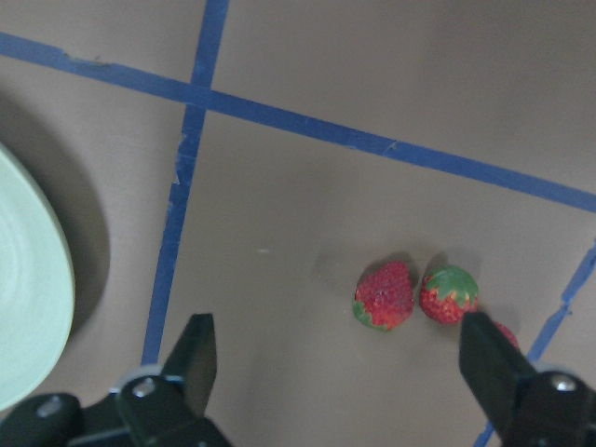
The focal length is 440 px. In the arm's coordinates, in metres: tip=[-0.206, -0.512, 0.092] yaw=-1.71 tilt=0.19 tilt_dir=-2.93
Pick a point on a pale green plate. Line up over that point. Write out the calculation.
Pale green plate: pixel (35, 267)
Going straight down, the gripper lands at: (318, 232)
Error right in the picture ~ -0.149 m
Error up in the picture ~ -0.008 m
Picture right, in the arm's axes = (cos(yaw), sin(yaw)) = (cos(-1.71), sin(-1.71)) = (-0.139, -0.990)
Picture up, in the arm's axes = (-sin(yaw), cos(yaw)) = (0.990, -0.139)
Move = error right * picture right + error up * picture up = -0.149 * (-0.139, -0.990) + (-0.008) * (0.990, -0.139) = (0.013, 0.149) m
Target = tip + move = (-0.206, -0.512) + (0.013, 0.149) = (-0.193, -0.363) m
Length of the move = sqrt(0.013**2 + 0.149**2) = 0.150 m
Lined up before moving (within 0.02 m)? 0.150 >= 0.02, so no
